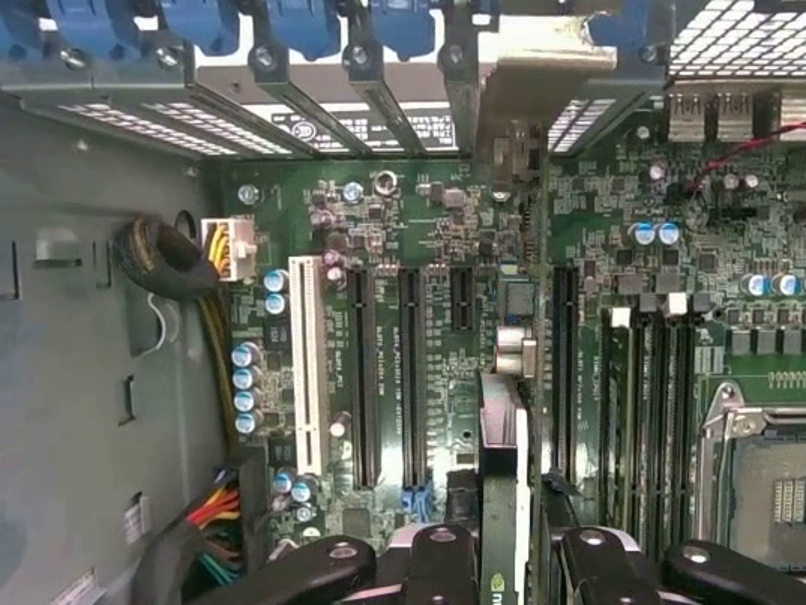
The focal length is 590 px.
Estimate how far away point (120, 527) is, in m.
0.180
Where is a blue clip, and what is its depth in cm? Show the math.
Location: (299, 12)
Edge pixels: (272, 23), (335, 9)
Size in the image = √((335 - 272)² + (23 - 9)²) = 65 px
Physical size ≈ 1.2 cm
Distance from the camera = focal length × physical size / size in the image = 590 × 1.2 / 65 = 10.9 cm
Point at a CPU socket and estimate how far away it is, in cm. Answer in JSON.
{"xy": [788, 494], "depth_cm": 24.6}
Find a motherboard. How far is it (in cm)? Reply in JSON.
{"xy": [452, 224], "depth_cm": 23.7}
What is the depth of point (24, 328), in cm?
14.3
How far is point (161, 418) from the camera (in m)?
0.203
